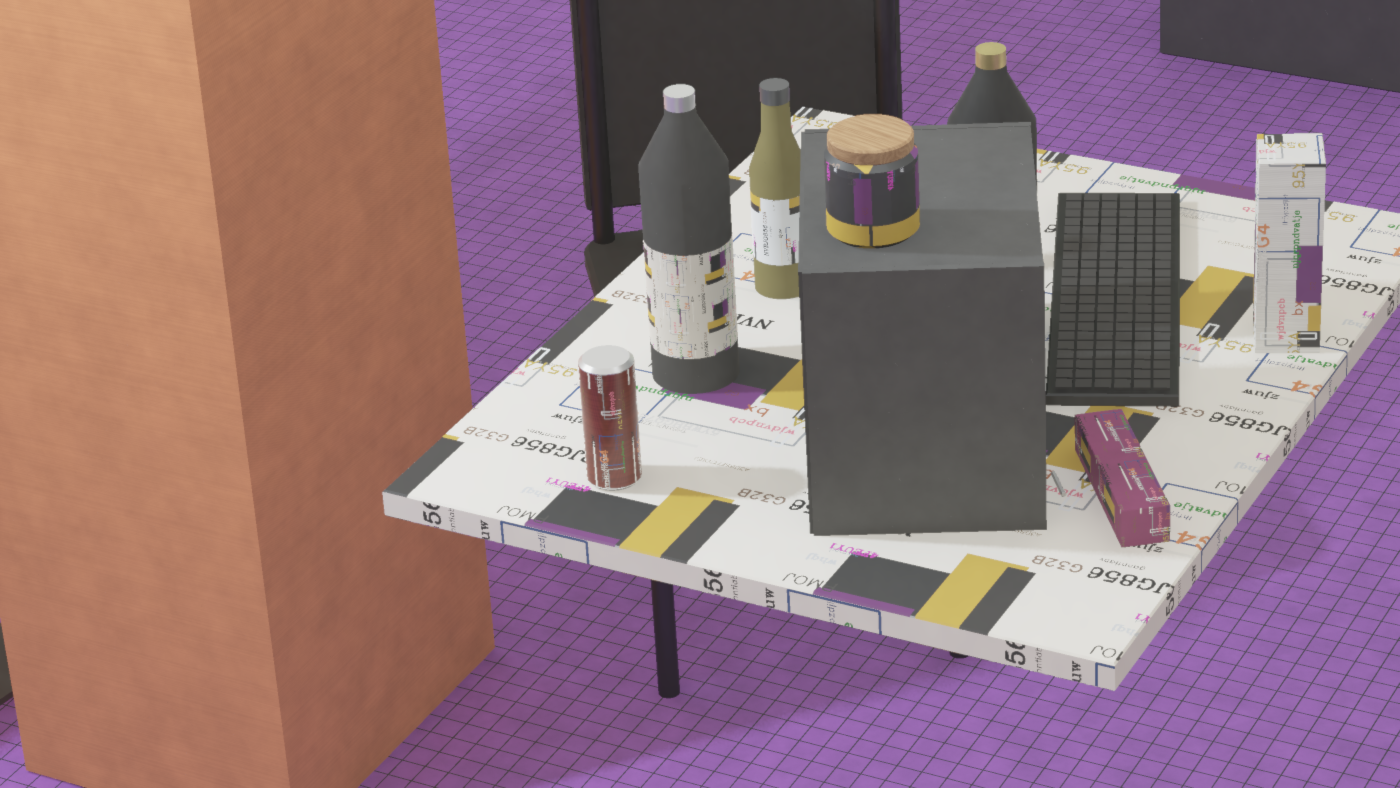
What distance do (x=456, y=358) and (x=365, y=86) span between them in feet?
1.490

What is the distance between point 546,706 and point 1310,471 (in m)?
1.148

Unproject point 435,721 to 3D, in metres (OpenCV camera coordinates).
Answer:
(-0.336, 0.416, 4.923)

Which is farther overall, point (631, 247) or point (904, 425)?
point (631, 247)

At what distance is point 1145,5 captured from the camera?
670.0 centimetres

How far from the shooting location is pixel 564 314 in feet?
19.165

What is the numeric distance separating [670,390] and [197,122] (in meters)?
0.696

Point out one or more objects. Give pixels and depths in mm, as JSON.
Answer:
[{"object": "jar", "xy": [871, 181], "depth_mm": 3461}]

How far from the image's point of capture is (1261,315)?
383.6 cm

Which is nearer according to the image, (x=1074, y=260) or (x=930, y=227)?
(x=930, y=227)

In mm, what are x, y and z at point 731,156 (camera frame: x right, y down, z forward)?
(41, -308, 5021)

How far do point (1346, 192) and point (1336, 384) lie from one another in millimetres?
2267

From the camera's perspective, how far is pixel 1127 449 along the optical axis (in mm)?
3633

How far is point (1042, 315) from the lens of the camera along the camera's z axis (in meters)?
3.480

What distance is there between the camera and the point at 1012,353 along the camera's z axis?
350.1 cm

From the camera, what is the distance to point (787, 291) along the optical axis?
400.2 centimetres

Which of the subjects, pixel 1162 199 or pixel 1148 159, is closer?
pixel 1162 199

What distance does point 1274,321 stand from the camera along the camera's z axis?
12.592 feet
